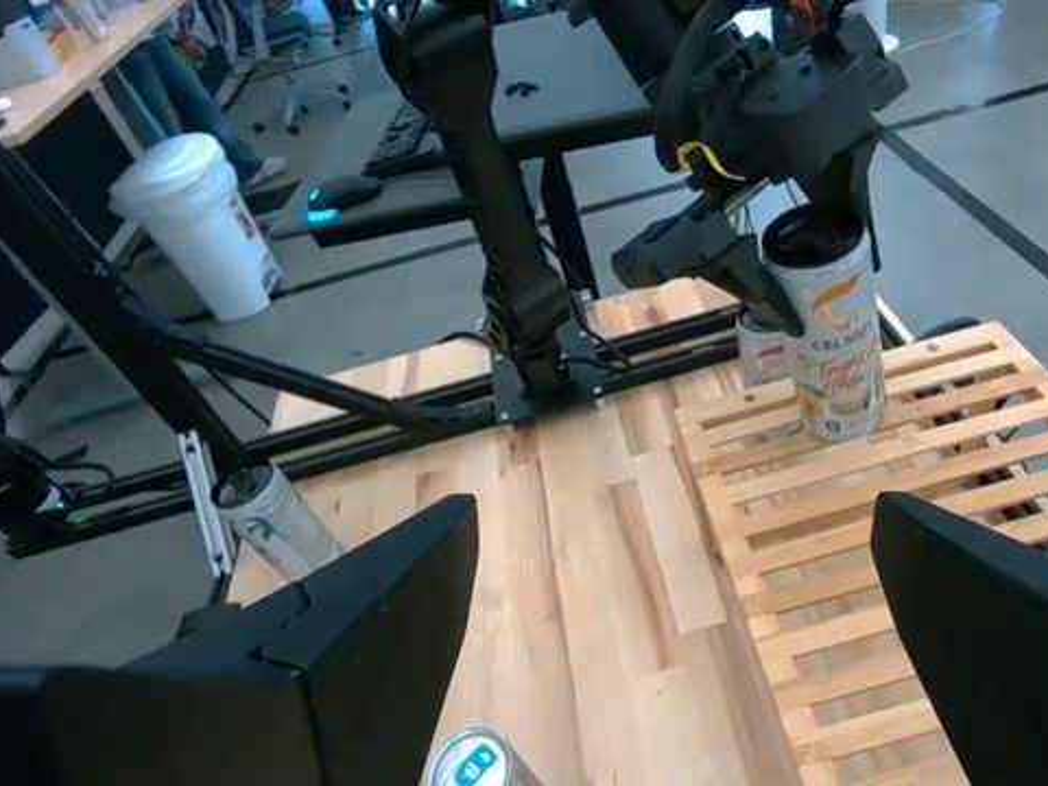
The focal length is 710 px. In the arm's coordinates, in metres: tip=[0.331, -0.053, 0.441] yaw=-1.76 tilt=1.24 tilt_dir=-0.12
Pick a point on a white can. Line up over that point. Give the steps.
White can: at (828, 330)
Where the gripper would land: below the picture
Gap right in the picture ≈ 0.079 m
Gap up in the picture ≈ 0.259 m
Picture right, in the arm's axes = (cos(yaw), sin(yaw)) = (cos(-1.76), sin(-1.76)) = (-0.188, -0.982)
Picture up, in the arm's axes = (-sin(yaw), cos(yaw)) = (0.982, -0.188)
Move = gap right × picture right + gap up × picture up = 0.079 × (-0.188, -0.982) + 0.259 × (0.982, -0.188) = (0.239, -0.126) m
Goal = tip + move = (0.331, -0.053) + (0.239, -0.126) = (0.570, -0.179) m
Distance to move = √(0.239² + (-0.126)²) = 0.270 m
Lined up to begin with (within 0.02 m)? 0.270 ≥ 0.02, so no
